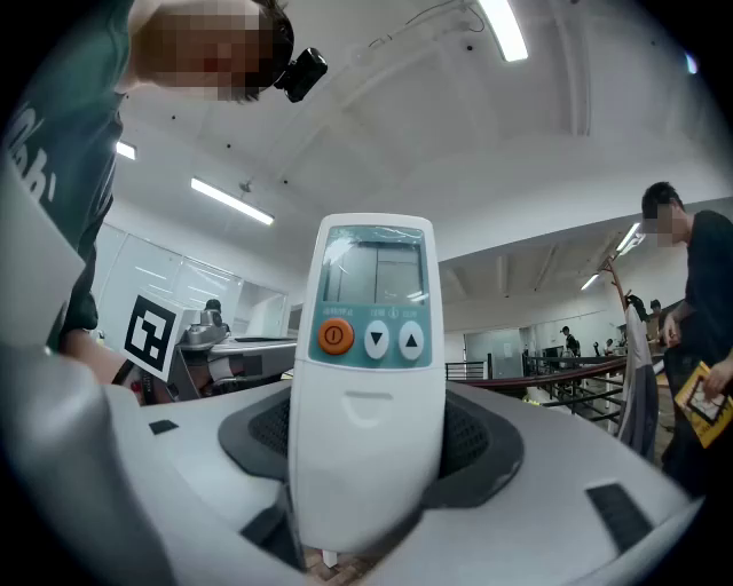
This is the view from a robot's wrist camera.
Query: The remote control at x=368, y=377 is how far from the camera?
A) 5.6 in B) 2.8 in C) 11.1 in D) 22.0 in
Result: B)
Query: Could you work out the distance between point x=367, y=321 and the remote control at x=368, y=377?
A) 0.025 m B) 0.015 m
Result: A)
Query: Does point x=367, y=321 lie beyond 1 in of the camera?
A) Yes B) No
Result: A)
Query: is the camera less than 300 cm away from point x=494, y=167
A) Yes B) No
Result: A)
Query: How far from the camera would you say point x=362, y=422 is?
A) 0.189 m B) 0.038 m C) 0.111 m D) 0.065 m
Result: D)
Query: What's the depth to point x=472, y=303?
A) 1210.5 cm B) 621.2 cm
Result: B)
